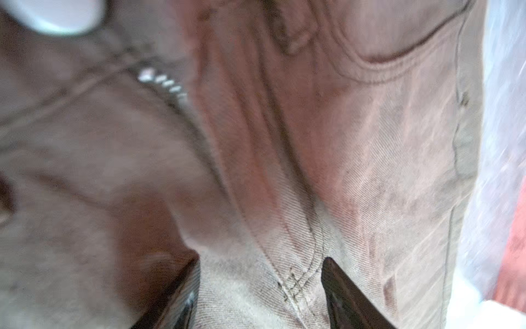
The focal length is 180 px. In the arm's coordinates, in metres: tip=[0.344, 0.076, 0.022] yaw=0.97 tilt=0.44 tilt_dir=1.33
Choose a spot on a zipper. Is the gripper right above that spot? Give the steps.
Zipper: pixel (162, 81)
Spot straight below the gripper: (250, 251)
Error right in the image ≈ -0.033 m
Error up in the image ≈ 0.083 m
Image right, in the arm's axes = (cos(yaw), sin(yaw)) = (cos(0.97), sin(0.97)) = (0.565, 0.825)
Image up, in the arm's axes = (-sin(yaw), cos(yaw)) = (-0.825, 0.565)
Move = error right × image right + error up × image up = -0.033 × (0.565, 0.825) + 0.083 × (-0.825, 0.565) = (-0.087, 0.020) m
Target = tip + move = (0.344, 0.076) + (-0.087, 0.020) = (0.257, 0.096) m
Length of the move = √((-0.087)² + 0.020²) = 0.089 m
Lined up (within 0.02 m)? 0.089 ≥ 0.02, so no
